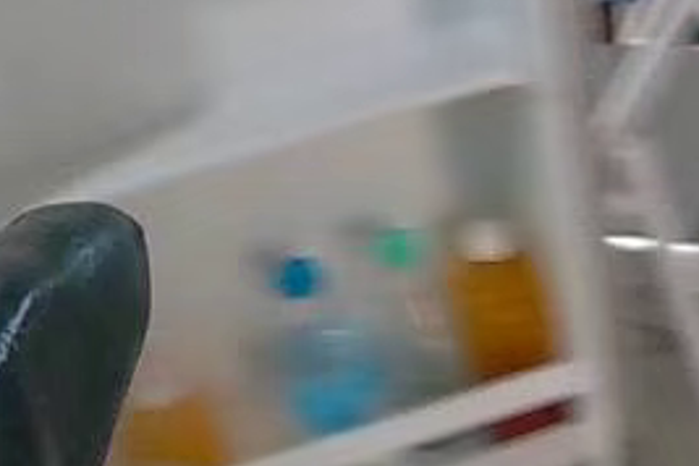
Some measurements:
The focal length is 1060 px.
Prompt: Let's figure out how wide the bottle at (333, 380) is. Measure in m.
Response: That'd be about 0.062 m.

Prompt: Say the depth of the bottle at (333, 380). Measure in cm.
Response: 68.3 cm.

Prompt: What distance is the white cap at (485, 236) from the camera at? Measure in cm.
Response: Its depth is about 68.7 cm.

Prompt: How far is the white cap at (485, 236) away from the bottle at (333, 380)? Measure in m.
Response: About 0.135 m, straight-line.

